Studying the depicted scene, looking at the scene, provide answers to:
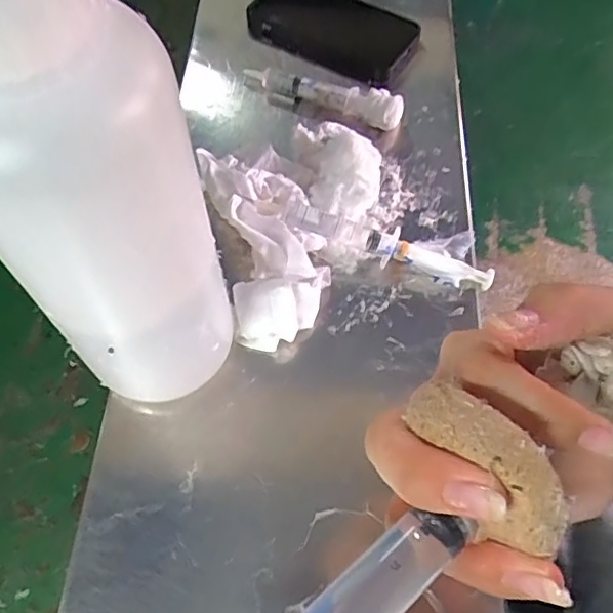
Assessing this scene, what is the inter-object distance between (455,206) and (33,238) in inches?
12.14

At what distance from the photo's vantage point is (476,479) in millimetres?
146

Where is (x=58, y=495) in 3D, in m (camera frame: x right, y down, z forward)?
(-0.155, 0.118, 0.369)

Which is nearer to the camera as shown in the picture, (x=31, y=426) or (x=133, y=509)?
(x=133, y=509)

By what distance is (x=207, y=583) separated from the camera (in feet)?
1.04

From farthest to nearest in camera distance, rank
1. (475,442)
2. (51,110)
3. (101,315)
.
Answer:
(101,315) → (51,110) → (475,442)

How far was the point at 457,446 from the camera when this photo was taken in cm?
15.1

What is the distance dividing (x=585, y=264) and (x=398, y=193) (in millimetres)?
1058

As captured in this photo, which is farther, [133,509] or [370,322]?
[370,322]

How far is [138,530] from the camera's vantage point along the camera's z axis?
331 millimetres

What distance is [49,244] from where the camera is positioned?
230mm

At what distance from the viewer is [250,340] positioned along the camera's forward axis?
380 millimetres

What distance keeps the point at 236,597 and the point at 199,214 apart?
0.663 ft

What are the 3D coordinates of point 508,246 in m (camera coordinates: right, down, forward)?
(0.461, -0.136, 1.345)

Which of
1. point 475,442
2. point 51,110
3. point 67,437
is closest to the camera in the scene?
point 475,442

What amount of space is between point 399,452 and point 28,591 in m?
0.29

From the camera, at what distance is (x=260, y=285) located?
0.38 meters

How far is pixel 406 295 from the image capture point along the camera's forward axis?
15.90 inches

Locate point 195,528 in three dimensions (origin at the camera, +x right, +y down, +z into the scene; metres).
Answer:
(-0.062, 0.124, 0.330)

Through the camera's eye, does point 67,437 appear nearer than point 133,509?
No

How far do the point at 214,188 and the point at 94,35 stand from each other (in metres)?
0.21

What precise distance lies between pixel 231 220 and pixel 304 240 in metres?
0.05

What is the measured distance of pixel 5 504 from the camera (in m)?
0.36
